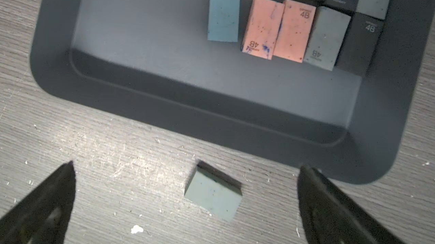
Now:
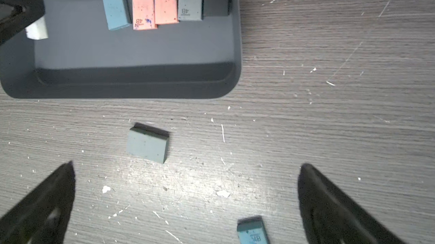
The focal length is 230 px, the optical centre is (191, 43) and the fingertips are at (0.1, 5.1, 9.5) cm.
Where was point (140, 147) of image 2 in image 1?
[206, 196]
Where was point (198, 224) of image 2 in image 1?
out of view
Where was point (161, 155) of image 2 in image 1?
[232, 212]
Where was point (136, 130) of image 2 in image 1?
[205, 174]
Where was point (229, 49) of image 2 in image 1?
[347, 114]
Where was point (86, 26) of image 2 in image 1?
[170, 20]
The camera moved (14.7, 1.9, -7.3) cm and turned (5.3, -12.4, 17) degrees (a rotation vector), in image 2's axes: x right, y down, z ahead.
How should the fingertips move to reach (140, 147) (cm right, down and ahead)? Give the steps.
Match in image 1: (206, 196)
Lens distortion: small
Corrected for the turn = (206, 196) rotated by (-5.3, 12.4, -17) degrees = (315, 219)
Shift in x = 315 - 140 = 175 px
Pixels from centre = 315 - 191 = 124 px
Depth = (focal length · move right - pixels from centre · move ahead) / shift = (230 · 14.7 - 124 · (-7.3)) / 175 = (3381 - (-905.2)) / 175 = 4286.2 / 175 = 24.5 cm
Right of the camera ≈ -5.5 cm
Down from the camera ≈ 10.4 cm
Offset = (right, down, depth) - fingertips = (-5.5, 10.4, 24.5) - (0.1, 5.1, 9.5) = (-5.6, 5.3, 15.0) cm
Between the fingers? no
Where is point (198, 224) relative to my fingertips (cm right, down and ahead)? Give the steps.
Match in image 1: out of view, so can't triangulate
Depth ≈ 24.0 cm
Right of the camera ≈ 0.8 cm
Down from the camera ≈ 17.7 cm
Offset = (right, down, depth) - fingertips = (0.8, 17.7, 24.0) - (0.1, 5.1, 9.5) = (0.7, 12.6, 14.5) cm
Between the fingers? no
